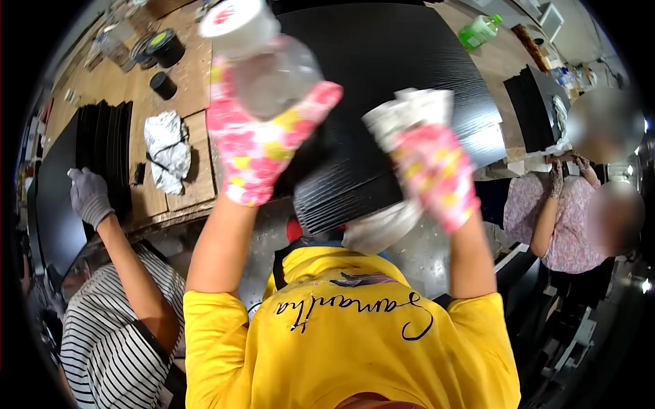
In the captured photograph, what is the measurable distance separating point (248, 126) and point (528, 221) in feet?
3.15

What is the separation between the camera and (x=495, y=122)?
29.9 centimetres

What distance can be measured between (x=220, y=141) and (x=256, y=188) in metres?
0.06

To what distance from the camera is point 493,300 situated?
23.5 centimetres

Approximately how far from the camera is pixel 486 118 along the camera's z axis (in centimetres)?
29.5

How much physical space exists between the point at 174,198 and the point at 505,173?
2.03 m

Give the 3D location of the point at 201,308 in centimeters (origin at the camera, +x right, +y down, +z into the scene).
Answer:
(-16.7, 11.8, 20.3)

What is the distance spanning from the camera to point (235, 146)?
142 millimetres

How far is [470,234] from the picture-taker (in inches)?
8.81

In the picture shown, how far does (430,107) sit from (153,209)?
57.2 cm

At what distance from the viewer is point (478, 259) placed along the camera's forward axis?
0.25 metres

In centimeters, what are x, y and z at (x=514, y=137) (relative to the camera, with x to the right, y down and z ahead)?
(65.2, -27.7, 51.7)

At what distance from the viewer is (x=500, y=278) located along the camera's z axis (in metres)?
1.30

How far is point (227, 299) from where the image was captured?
0.784ft

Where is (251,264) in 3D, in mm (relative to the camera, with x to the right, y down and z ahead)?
(-507, 313, 1187)

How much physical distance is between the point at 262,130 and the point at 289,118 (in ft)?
0.07

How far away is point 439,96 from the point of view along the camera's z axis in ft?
0.79
